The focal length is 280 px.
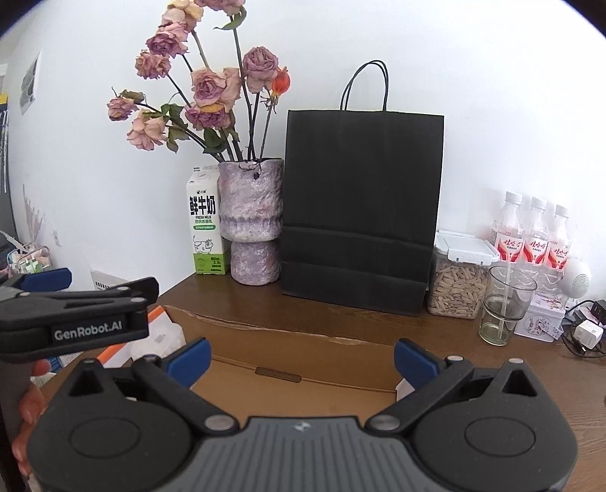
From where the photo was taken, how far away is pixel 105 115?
2.150 ft

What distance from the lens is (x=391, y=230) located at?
0.423 m

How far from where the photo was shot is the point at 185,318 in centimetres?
34.1

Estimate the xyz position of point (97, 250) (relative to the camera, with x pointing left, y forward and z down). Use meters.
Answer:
(0.849, 0.926, -0.093)

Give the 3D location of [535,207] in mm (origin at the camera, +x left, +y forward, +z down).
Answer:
(-430, 382, -122)

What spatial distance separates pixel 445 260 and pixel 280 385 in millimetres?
313

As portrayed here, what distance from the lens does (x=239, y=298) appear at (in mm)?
519

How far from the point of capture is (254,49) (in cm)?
31.4

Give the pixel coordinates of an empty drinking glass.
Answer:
(506, 307)

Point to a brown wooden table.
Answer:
(264, 302)

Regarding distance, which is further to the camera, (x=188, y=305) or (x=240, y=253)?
(x=240, y=253)

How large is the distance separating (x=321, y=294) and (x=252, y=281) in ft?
0.480

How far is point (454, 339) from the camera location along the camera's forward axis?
0.393 metres

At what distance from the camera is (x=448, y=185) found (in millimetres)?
459

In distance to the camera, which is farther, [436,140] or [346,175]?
[346,175]

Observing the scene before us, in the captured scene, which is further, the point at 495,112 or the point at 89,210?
the point at 89,210

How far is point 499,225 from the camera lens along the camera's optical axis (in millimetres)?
410

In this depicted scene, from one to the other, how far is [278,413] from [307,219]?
308mm

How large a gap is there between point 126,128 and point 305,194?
655 mm
